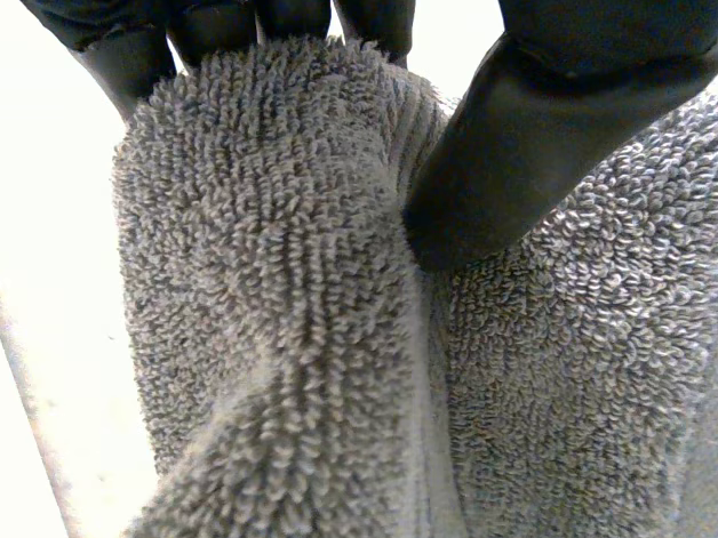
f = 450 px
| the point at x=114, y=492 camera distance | 55.9 cm. |
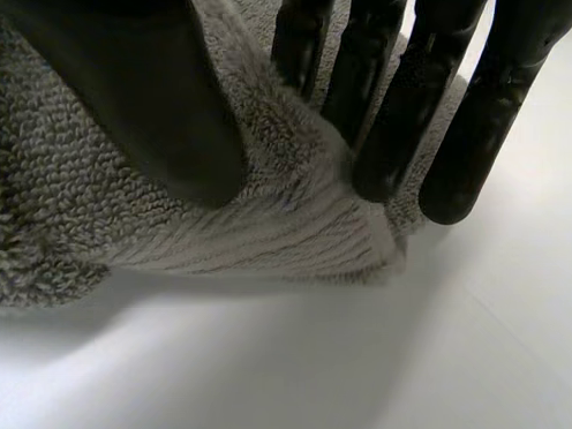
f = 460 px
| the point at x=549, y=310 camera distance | 18.7 cm. |
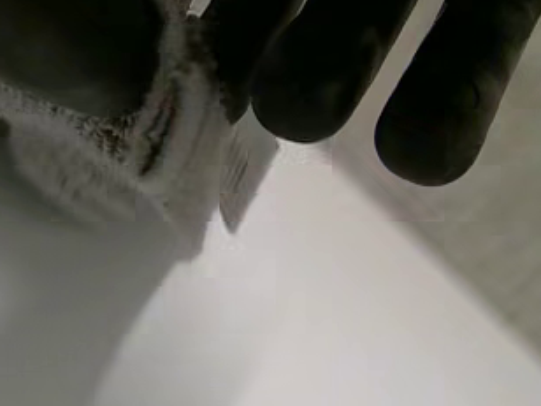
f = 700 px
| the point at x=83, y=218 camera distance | 36.3 cm. |
